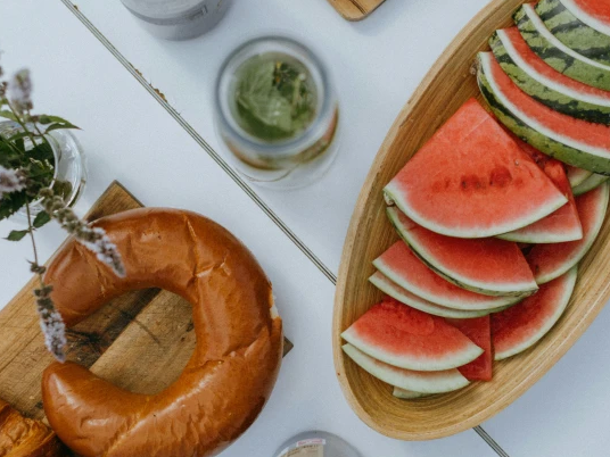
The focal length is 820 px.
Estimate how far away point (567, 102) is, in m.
0.53
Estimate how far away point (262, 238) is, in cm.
62.3
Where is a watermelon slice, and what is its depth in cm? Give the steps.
Position in the image: (472, 181)
Endpoints: (397, 174), (563, 197)
Size in the image = sqrt((563 - 397)^2 + (197 - 174)^2) = 168 px
Real size ≈ 11.3 cm
Depth = focal length * real size / size in the image = 820 * 11.3 / 168 = 55.2 cm
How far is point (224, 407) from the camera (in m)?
0.55
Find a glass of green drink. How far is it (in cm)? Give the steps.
Position in the image: (277, 113)
Endpoints: (260, 38), (294, 188)
Size in the image = sqrt((294 - 260)^2 + (188 - 38)^2) = 154 px
Real size ≈ 9.9 cm
Depth = focal length * real size / size in the image = 820 * 9.9 / 154 = 52.7 cm
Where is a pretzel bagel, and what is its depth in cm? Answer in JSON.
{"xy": [208, 370], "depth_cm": 55.9}
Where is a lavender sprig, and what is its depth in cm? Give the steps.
Position in the image: (83, 232)
Endpoints: (40, 192), (125, 271)
Size in the image = sqrt((125 - 40)^2 + (271 - 192)^2) = 116 px
Real size ≈ 6.3 cm
Depth = focal length * real size / size in the image = 820 * 6.3 / 116 = 44.5 cm
